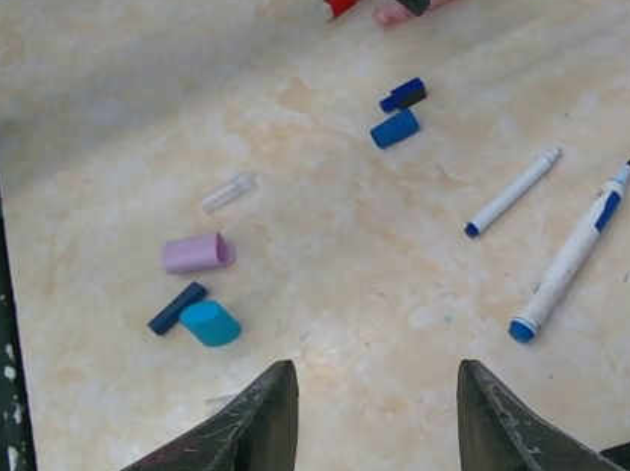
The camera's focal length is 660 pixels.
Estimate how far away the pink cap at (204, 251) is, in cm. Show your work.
Physical size ≈ 4.5 cm
Edge pixels: (160, 260), (230, 246)
Size in pixels = √((230 − 160)² + (260 − 246)²) = 71 px
Depth = focal length × physical size ÷ size in pixels = 660 × 4.5 ÷ 71 = 41.8 cm
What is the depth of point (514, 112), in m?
0.449
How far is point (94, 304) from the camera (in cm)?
43.9
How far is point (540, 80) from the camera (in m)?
0.459
